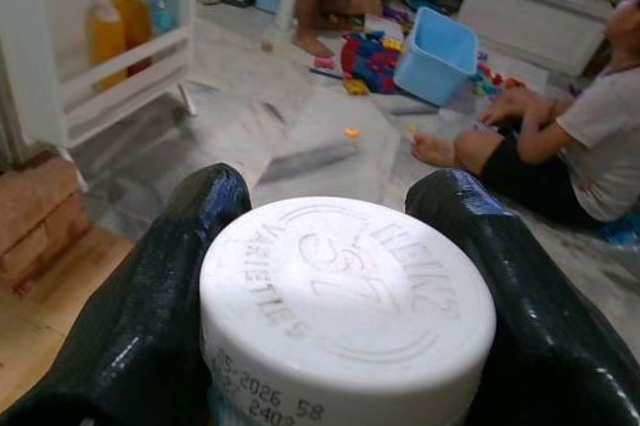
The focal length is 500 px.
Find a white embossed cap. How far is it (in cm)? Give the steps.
Pixel: (347, 304)
Endpoints: (201, 329), (495, 329)
Span in pixels = 495 - 201 = 294 px
Real span ≈ 3.5 cm
Distance from the camera = focal length · real span / span in pixels = 500 · 3.5 / 294 = 6.0 cm
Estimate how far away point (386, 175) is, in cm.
136.1
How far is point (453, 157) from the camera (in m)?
1.397
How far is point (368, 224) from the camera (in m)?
0.072
